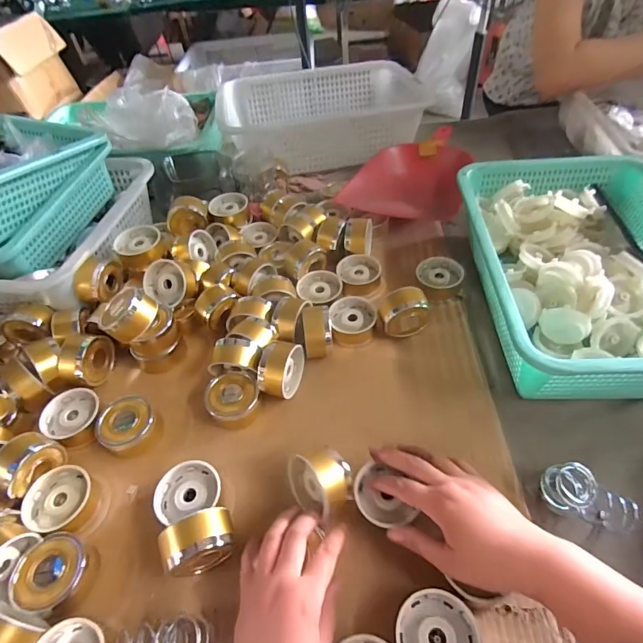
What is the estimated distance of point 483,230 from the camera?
542 mm

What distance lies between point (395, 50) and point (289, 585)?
2.83 m

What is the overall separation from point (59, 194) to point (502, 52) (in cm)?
106.7

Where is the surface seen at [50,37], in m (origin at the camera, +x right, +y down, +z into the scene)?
(-1.302, -1.368, 2.008)

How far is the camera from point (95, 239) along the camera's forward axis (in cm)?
58.5

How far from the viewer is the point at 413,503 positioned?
1.268 feet

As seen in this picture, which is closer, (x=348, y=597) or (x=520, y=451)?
(x=348, y=597)

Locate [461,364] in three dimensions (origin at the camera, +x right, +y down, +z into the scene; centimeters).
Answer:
(18.4, 5.6, 54.5)

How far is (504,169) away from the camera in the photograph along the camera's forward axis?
65.1 cm

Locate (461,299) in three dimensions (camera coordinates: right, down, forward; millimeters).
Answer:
(204, -33, 608)

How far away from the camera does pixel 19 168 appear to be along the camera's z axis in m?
0.52

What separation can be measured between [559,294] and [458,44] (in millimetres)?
1835

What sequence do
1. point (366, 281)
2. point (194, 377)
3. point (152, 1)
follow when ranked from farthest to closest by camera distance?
1. point (152, 1)
2. point (366, 281)
3. point (194, 377)

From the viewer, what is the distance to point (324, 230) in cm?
64.8

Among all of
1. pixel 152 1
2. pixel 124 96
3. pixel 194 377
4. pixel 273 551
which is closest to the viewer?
pixel 273 551

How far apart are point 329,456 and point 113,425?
0.855 feet

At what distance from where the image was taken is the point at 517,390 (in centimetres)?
50.8

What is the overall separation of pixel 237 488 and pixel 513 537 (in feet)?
0.91

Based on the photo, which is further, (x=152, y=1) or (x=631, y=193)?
(x=152, y=1)

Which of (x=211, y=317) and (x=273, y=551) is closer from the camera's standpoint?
(x=273, y=551)

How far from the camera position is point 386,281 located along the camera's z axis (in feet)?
2.10

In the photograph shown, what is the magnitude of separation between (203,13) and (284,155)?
201.3cm

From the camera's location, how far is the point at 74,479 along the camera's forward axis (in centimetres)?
46.3
